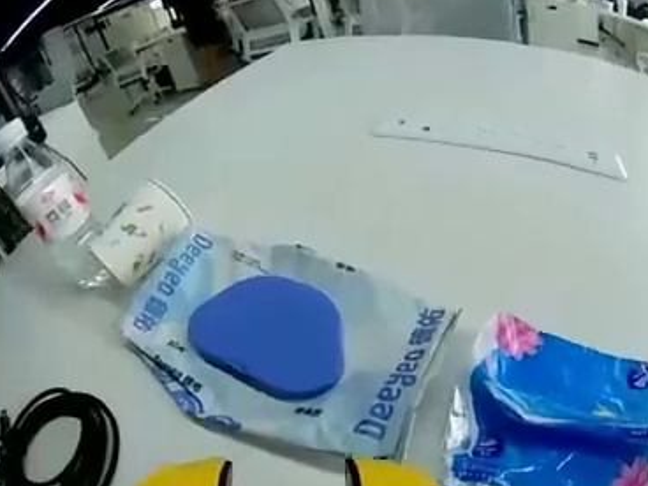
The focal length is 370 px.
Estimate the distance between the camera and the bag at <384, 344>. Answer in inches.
7.9 in
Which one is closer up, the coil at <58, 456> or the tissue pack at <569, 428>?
the tissue pack
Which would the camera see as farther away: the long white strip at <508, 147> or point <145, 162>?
point <145, 162>
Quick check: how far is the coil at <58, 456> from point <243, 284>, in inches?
7.3 in
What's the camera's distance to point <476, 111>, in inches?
16.8 in
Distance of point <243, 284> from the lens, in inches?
9.8 in
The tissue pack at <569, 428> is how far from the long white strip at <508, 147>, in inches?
11.9 in
